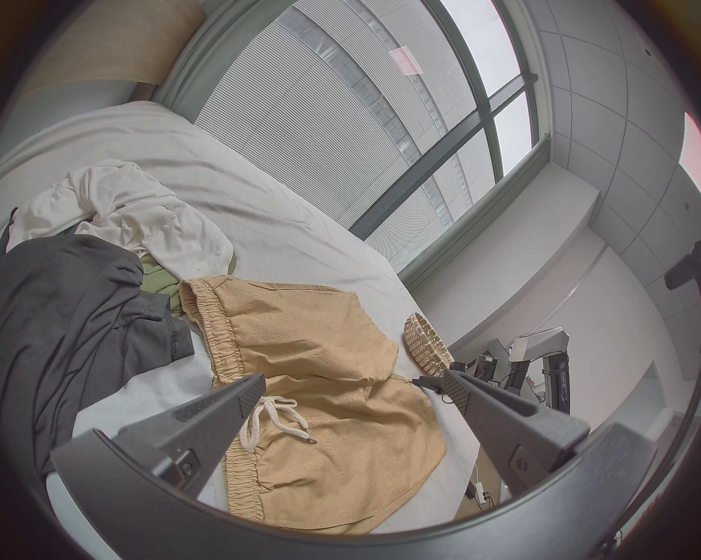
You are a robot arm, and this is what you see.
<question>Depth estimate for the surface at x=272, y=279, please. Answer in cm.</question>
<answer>36.4 centimetres</answer>
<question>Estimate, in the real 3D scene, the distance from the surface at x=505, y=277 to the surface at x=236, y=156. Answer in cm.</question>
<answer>240.8 centimetres</answer>
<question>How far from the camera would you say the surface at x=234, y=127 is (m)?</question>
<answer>0.728 metres</answer>
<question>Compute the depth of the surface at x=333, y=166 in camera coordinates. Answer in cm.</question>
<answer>112.5 centimetres</answer>
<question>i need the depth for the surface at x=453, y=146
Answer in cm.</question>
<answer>115.2 centimetres</answer>
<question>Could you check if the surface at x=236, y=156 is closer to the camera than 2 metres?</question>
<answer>Yes</answer>
